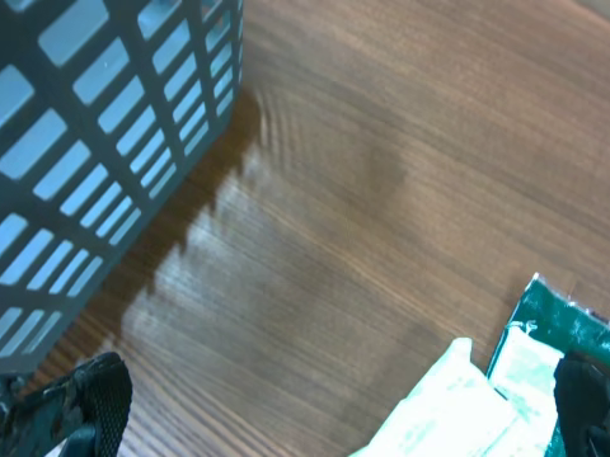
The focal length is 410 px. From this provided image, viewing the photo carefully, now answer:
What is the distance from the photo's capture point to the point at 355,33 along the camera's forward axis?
0.38 metres

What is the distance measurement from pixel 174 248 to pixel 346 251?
12.6cm

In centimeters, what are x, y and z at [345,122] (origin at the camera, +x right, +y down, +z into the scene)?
(3.5, -9.0, 34.9)

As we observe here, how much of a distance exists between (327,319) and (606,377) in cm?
23.2

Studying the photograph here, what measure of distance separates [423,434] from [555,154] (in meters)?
0.26

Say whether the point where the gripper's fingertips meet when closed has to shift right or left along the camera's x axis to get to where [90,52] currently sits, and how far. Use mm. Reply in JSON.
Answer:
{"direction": "left", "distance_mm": 84}

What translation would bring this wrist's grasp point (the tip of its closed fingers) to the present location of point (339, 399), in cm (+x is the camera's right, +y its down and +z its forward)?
(1.6, 8.4, 18.7)

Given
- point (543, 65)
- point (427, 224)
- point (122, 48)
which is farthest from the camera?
point (543, 65)

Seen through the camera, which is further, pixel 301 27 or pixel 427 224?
pixel 301 27

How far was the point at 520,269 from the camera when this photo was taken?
0.31 m

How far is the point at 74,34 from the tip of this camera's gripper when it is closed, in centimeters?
13.7

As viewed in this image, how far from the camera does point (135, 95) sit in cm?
19.0

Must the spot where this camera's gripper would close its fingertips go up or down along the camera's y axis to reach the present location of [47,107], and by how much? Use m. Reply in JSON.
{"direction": "up", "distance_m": 0.075}

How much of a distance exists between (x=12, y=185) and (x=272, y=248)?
18.1 centimetres

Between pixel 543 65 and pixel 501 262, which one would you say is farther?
pixel 543 65

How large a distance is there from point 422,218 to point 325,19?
21.0 cm

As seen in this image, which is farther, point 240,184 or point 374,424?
point 240,184

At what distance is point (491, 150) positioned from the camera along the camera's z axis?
346 millimetres

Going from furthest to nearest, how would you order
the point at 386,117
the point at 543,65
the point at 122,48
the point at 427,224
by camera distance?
1. the point at 543,65
2. the point at 386,117
3. the point at 427,224
4. the point at 122,48

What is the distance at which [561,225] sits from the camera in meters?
0.33

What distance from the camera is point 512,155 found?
0.34 meters

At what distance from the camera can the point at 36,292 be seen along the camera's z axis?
21.2 centimetres

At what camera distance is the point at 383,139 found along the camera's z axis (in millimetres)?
346

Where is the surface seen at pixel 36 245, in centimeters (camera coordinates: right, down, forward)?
(-11.4, 0.7, 18.8)

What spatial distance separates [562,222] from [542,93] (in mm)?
130

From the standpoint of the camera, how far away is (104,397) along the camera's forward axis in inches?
3.47

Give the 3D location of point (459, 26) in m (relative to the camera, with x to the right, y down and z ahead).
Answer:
(0.151, -0.198, 0.388)
